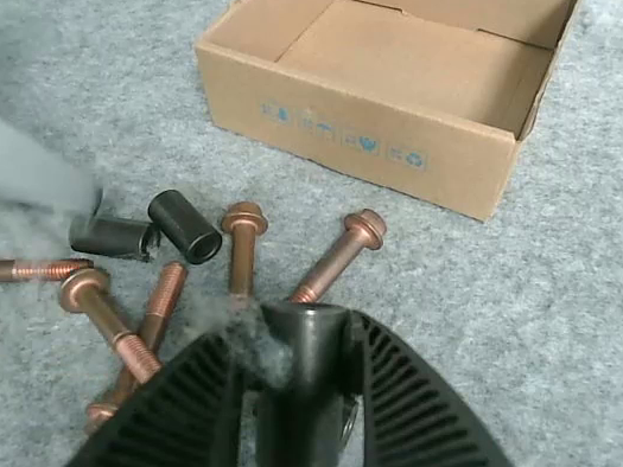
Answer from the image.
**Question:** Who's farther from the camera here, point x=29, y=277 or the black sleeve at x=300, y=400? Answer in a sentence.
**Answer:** It would be point x=29, y=277.

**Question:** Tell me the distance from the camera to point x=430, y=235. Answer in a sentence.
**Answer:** The camera is 24.1 cm from point x=430, y=235.

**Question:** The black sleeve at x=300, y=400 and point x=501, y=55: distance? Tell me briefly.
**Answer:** Just about 27.1 cm.

